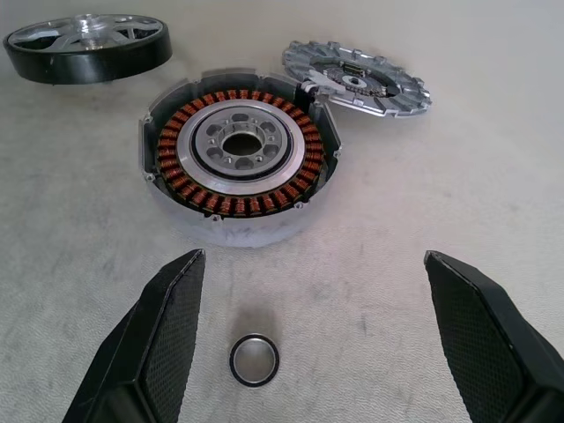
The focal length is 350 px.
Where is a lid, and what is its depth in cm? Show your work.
Location: (359, 81)
Endpoints: (283, 56), (431, 102)
Size in pixels = √((431 − 283)² + (102 − 56)²) = 155 px
Physical size ≈ 9.7 cm
Depth = focal length × physical size ÷ size in pixels = 350 × 9.7 ÷ 155 = 21.9 cm
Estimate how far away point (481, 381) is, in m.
0.072
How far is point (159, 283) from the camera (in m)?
0.082
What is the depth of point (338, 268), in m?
0.149
